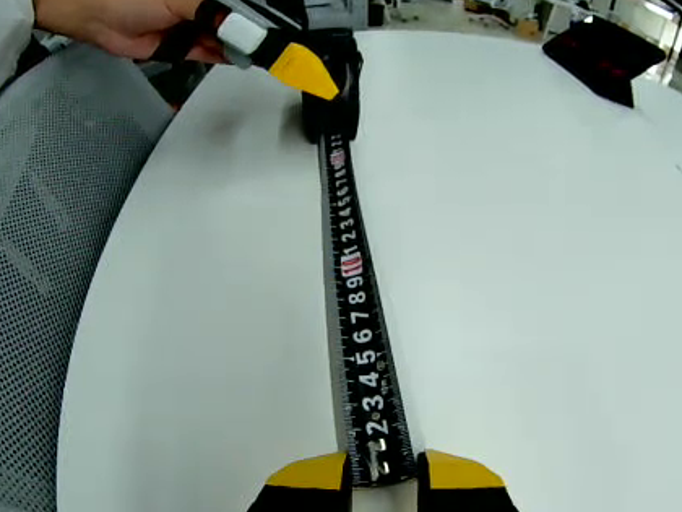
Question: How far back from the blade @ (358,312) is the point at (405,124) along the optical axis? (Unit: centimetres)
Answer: 11.9 cm

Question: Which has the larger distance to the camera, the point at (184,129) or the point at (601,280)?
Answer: the point at (184,129)

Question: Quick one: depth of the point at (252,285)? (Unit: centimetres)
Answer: 18.3 cm

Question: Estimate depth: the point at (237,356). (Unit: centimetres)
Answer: 15.7 cm

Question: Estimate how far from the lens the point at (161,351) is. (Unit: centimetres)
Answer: 16.1 cm

